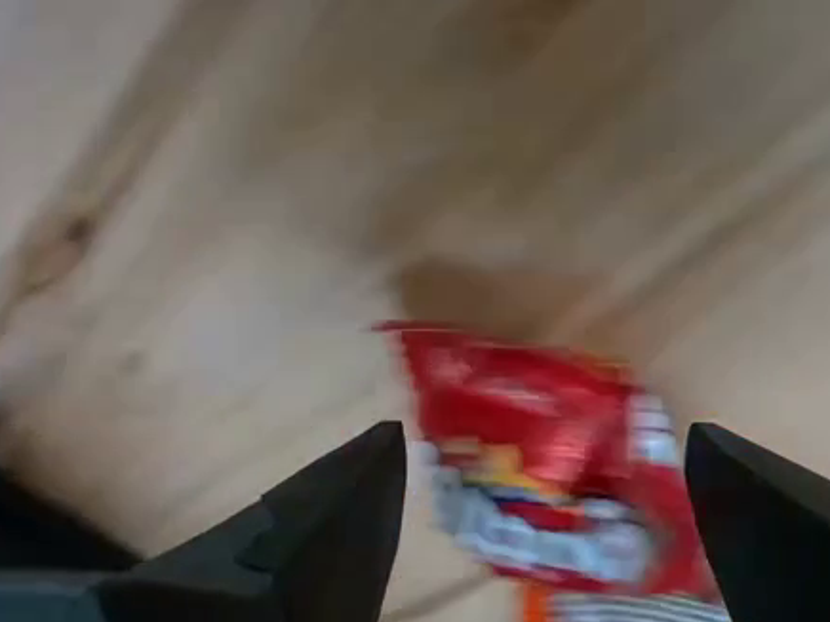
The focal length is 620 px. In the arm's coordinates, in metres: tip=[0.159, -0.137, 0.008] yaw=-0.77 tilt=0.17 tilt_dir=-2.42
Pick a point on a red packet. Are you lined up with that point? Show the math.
Red packet: pixel (539, 466)
Going straight down, the gripper lands at: (553, 455)
Offset right in the image ≈ -0.003 m
Offset up in the image ≈ 0.006 m
Image right, in the arm's axes = (cos(yaw), sin(yaw)) = (cos(-0.77), sin(-0.77)) = (0.718, -0.696)
Image up, in the arm's axes = (-sin(yaw), cos(yaw)) = (0.696, 0.718)
Move = offset right × image right + offset up × image up = -0.003 × (0.718, -0.696) + 0.006 × (0.696, 0.718) = (0.002, 0.006) m
New position = tip + move = (0.159, -0.137) + (0.002, 0.006) = (0.161, -0.131) m
Distance to move = √(0.002² + 0.006²) = 0.006 m
Lined up (within 0.02 m)? 0.006 < 0.02, so yes
